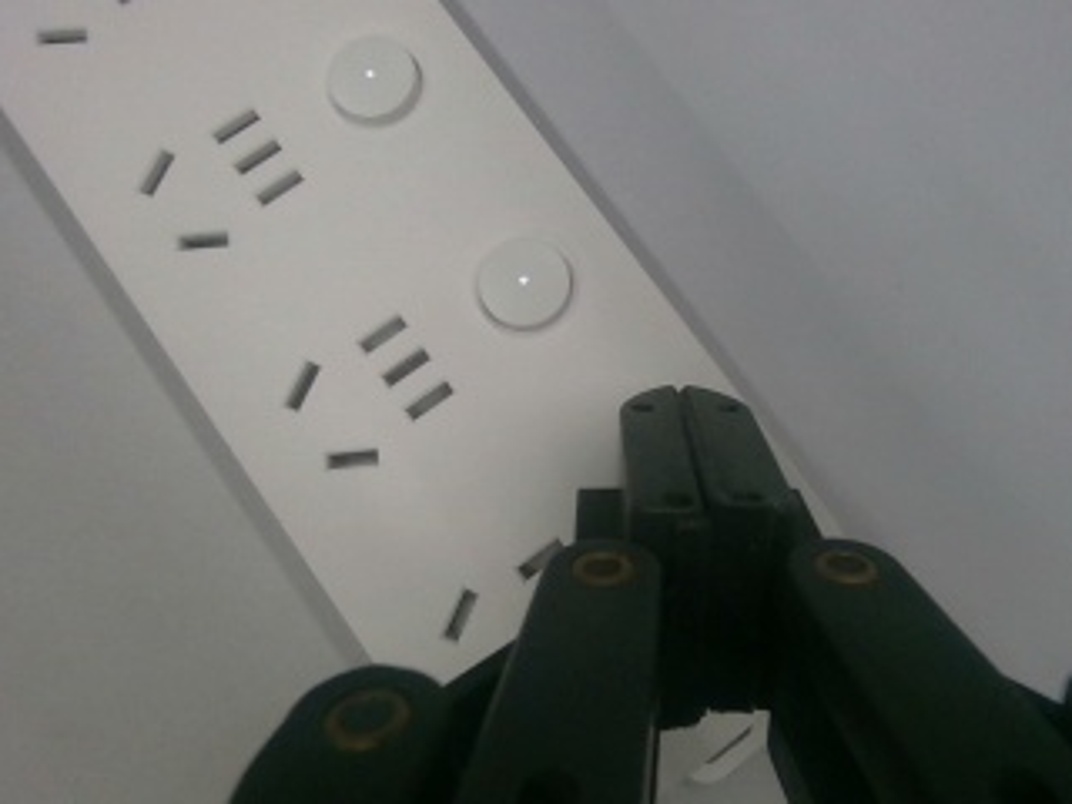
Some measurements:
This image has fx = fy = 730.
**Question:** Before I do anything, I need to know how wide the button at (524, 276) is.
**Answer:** Maybe 1.4 cm.

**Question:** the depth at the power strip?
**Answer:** Roughly 11.1 cm.

